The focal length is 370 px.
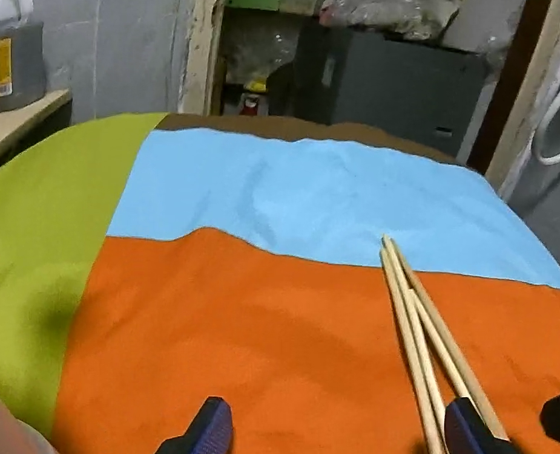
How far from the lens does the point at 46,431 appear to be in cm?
11.3

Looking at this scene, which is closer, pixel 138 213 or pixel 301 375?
pixel 301 375

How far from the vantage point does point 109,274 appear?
17.7 cm

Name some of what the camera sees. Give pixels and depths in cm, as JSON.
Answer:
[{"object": "cloth", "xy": [273, 189], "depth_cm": 25.5}, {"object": "doorway", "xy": [364, 20], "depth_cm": 102.4}]

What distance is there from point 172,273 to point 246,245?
0.045m

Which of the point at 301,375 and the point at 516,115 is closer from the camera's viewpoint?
the point at 301,375

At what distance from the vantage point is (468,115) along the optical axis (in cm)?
110.8

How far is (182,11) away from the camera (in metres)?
0.537

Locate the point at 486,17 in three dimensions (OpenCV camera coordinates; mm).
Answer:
(663, -790, 1013)

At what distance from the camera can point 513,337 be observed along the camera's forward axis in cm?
18.0

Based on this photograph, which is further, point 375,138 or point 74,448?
point 375,138

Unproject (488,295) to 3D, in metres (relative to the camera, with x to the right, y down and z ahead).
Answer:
(0.132, 0.039, 0.207)

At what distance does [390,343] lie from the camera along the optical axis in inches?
6.65

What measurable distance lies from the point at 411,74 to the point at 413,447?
3.549 feet

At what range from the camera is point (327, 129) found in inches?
15.54

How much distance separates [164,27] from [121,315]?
560 millimetres

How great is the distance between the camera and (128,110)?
61.4cm

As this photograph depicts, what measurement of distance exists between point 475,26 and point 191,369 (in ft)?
4.703
